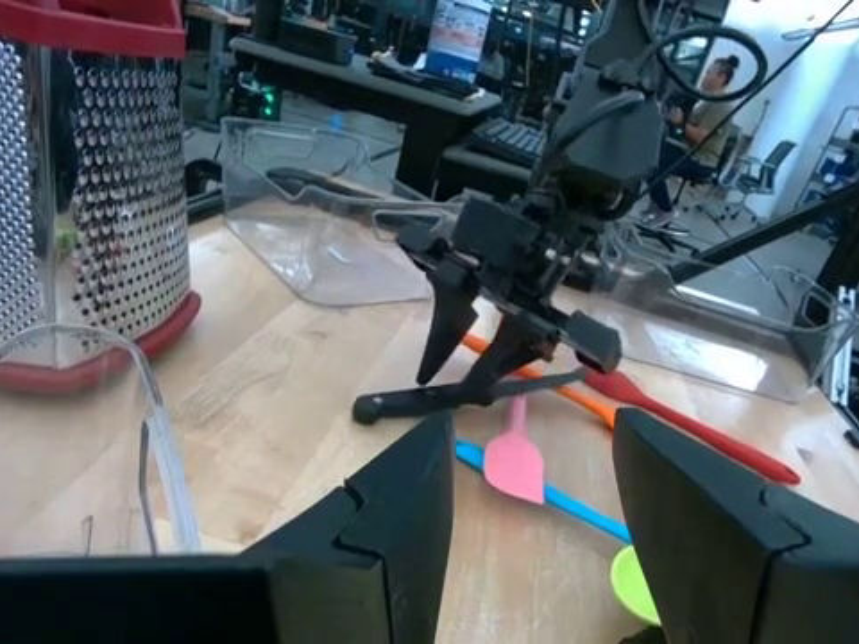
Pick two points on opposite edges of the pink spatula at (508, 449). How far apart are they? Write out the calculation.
Real span ≈ 3.5 cm
Endpoints: (485, 449), (537, 449)
Span in pixels = 537 - 485 = 52 px
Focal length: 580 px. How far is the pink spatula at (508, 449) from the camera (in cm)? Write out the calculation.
Distance = focal length × real span / span in pixels = 580 × 3.5 / 52 = 39.0 cm
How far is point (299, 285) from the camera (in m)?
0.532
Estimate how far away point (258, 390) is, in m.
0.383
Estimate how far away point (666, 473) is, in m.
0.081
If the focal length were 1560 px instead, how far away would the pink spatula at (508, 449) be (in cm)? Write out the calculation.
Distance = focal length × real span / span in pixels = 1560 × 3.5 / 52 = 105.0 cm
